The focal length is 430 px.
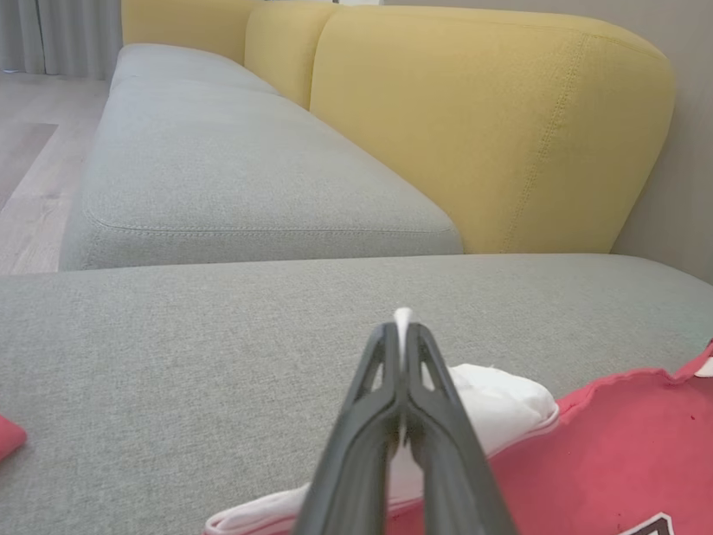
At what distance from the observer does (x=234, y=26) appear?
2194mm

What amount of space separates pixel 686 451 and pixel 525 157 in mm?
491

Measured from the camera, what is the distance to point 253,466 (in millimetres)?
204

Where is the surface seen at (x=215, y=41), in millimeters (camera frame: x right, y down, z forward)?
(-714, -1149, 2213)

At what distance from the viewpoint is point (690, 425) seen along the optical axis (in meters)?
0.260

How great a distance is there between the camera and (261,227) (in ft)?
1.828

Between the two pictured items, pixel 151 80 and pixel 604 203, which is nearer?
pixel 604 203

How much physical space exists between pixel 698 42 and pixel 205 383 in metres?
0.896

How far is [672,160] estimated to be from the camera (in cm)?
69.4

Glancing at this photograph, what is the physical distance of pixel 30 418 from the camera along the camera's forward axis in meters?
0.212

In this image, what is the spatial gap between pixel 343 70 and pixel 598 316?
104.3cm

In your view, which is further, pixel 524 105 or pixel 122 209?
pixel 524 105

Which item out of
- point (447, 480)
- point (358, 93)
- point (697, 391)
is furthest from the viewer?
point (358, 93)

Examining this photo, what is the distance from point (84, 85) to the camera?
2582mm

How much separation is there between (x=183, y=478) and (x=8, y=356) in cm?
13.6

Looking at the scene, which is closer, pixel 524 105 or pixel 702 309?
pixel 702 309

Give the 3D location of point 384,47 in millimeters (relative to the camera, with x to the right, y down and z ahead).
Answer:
(66, -522, 1000)

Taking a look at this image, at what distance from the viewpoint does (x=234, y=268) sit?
380 mm

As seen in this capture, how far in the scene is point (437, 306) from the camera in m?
0.353

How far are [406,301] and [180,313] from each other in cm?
17.0

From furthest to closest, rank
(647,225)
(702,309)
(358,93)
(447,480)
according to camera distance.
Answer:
(358,93)
(647,225)
(702,309)
(447,480)

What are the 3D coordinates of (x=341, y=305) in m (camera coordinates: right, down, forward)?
(-0.012, 0.030, 0.336)

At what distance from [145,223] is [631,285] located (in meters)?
0.574
